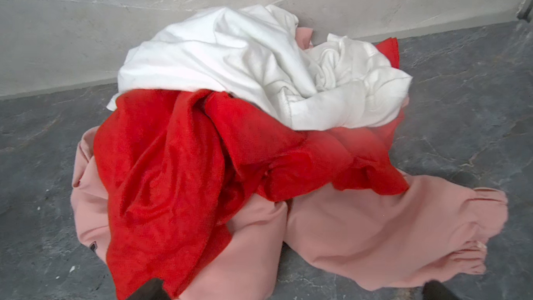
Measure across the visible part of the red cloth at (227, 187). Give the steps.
True size: about 25.9 cm
Edge pixels: (109, 197), (400, 174)
Apparent size = sqrt((400 - 109)^2 + (197 - 174)^2) = 292 px
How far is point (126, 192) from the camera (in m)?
0.21
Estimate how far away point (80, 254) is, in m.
0.30
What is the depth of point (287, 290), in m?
0.25
